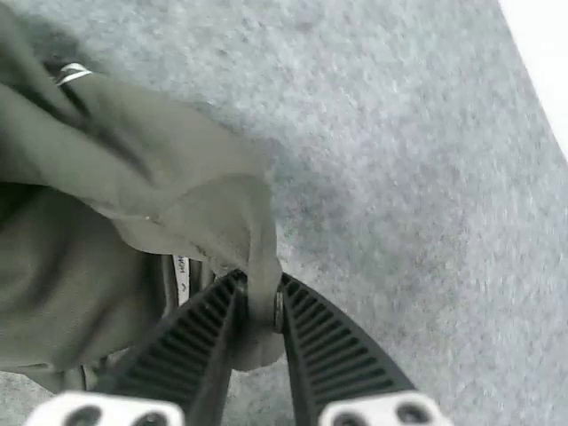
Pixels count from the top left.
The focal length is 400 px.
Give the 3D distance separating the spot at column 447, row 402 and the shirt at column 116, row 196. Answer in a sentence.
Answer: Going straight from the spot at column 447, row 402 to the shirt at column 116, row 196 covers 11.8 inches.
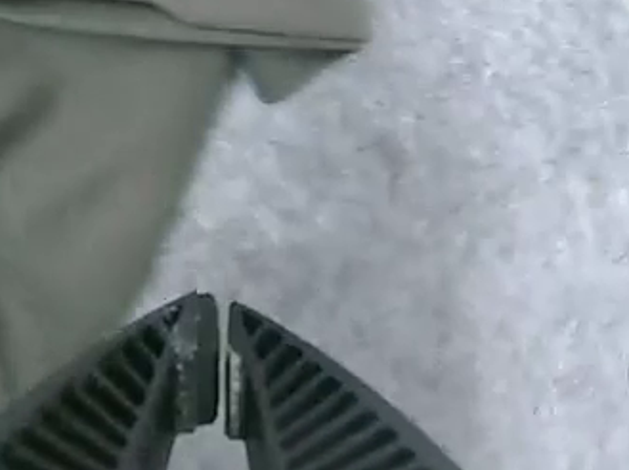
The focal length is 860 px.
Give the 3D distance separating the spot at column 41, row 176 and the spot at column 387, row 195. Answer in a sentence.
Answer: Going straight from the spot at column 41, row 176 to the spot at column 387, row 195 covers 3.2 inches.
